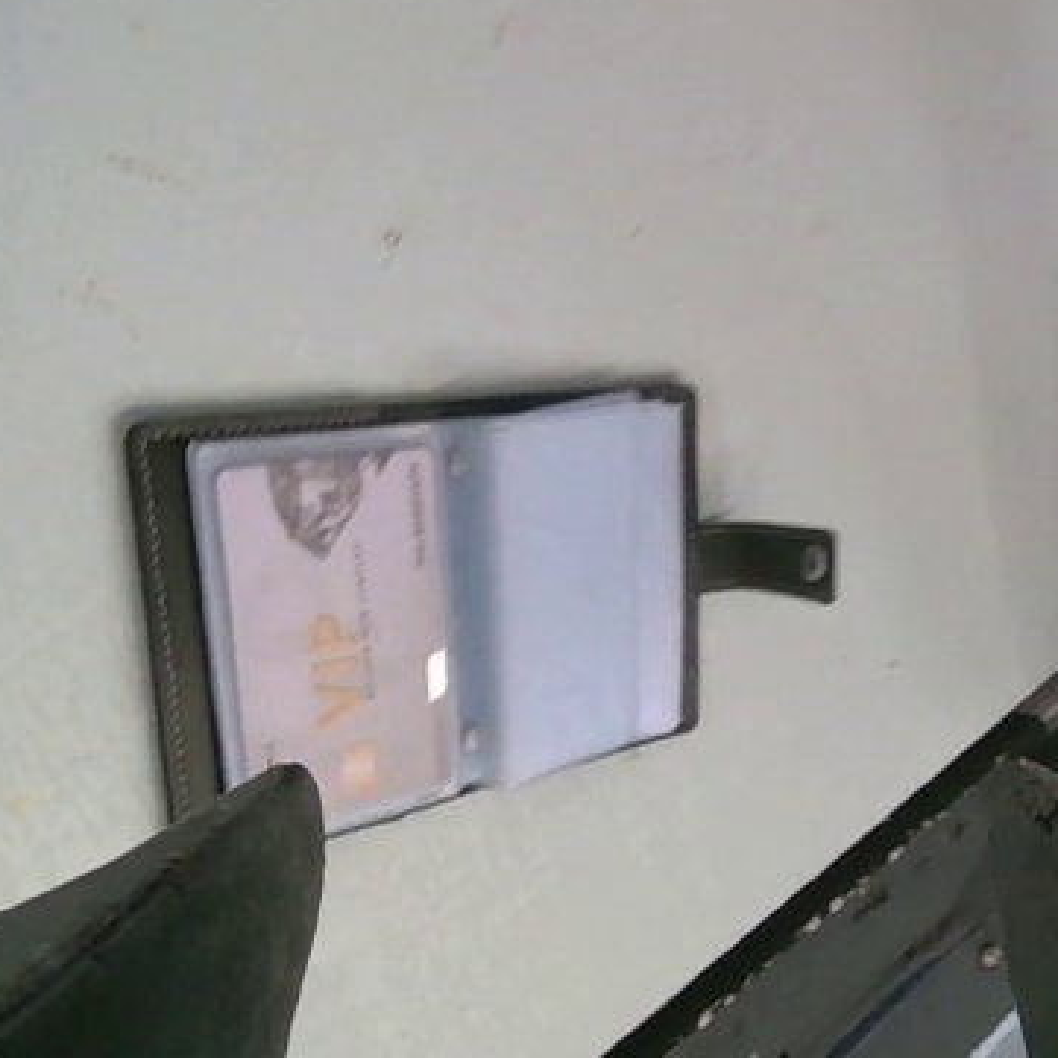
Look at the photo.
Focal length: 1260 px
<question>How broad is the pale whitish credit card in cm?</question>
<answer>about 5.3 centimeters</answer>
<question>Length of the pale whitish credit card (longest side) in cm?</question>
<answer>about 8.9 centimeters</answer>
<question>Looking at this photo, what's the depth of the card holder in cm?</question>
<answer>about 30.8 centimeters</answer>
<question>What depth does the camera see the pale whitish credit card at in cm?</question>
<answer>about 29.0 centimeters</answer>
